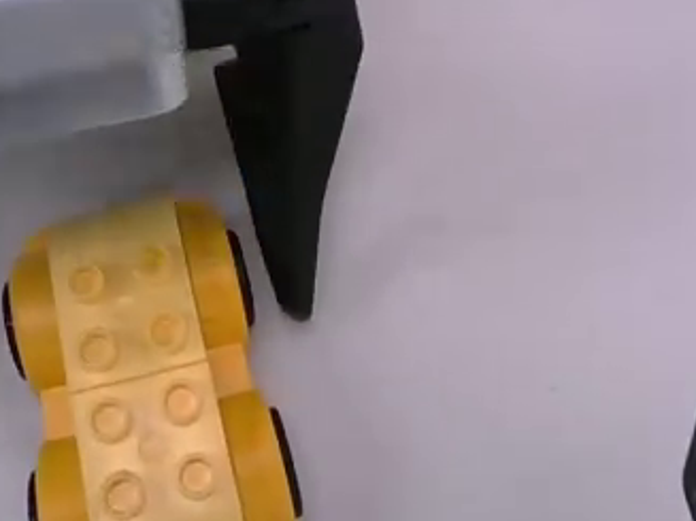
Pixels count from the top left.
Question: Am I, at my fingertips, closer than 5 centimetres to the black wheel at pixel (299, 505)?
Answer: No.

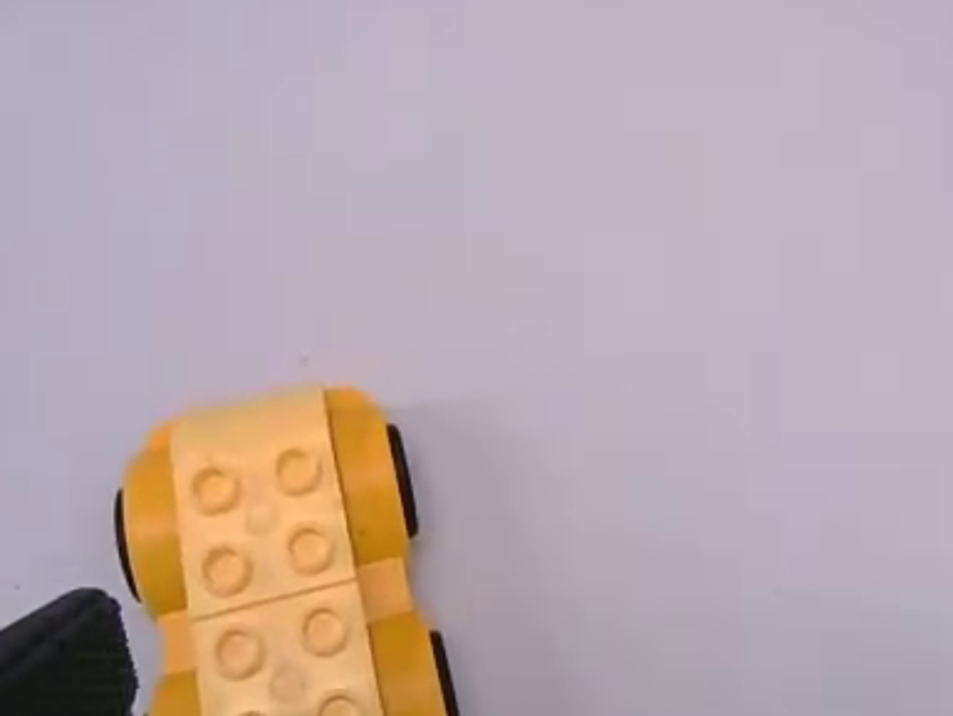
Question: Am I, at my fingertips, closer than 7 centimetres to the black wheel at pixel (394, 434)?
Answer: No.

